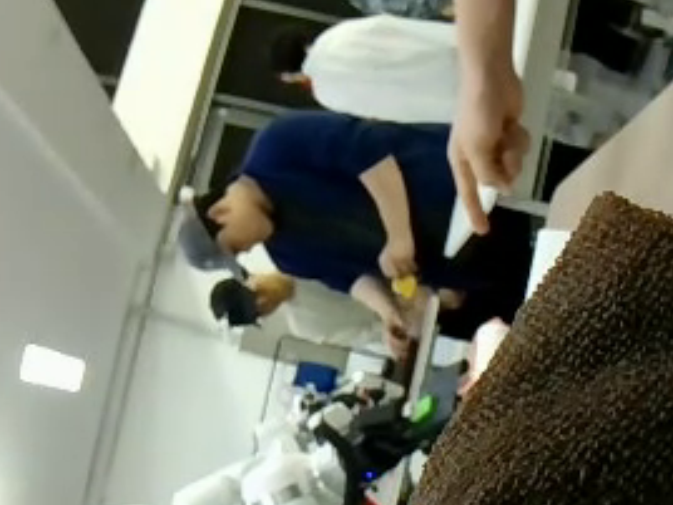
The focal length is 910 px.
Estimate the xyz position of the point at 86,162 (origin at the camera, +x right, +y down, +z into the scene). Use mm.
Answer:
(-1224, -456, 4392)

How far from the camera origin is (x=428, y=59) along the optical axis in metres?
3.514

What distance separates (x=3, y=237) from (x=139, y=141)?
1.886 m

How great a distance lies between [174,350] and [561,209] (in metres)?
4.725

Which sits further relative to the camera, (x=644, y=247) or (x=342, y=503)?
(x=342, y=503)

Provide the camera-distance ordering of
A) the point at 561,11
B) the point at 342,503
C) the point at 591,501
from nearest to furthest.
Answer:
the point at 591,501, the point at 342,503, the point at 561,11

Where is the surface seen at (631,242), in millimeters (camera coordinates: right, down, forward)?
(38, -2, 114)

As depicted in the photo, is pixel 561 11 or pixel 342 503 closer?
pixel 342 503

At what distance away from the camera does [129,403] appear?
5.578m

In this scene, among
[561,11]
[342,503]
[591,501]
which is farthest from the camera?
[561,11]

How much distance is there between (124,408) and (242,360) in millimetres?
801

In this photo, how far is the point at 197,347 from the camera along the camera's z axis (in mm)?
5718

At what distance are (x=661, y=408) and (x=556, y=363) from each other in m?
0.016

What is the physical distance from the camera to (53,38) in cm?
368.0

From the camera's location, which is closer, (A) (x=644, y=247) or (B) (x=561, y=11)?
(A) (x=644, y=247)

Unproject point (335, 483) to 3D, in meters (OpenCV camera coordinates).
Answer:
(-0.004, 0.318, 1.242)

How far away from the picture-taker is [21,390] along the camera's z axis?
4.114 meters

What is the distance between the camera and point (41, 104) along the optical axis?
373.1 cm

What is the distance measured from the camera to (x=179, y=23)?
5326 mm

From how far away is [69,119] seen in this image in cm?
404.6

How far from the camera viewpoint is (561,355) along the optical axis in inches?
4.59

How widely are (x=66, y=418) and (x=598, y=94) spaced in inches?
125.16

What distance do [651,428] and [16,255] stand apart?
12.965ft
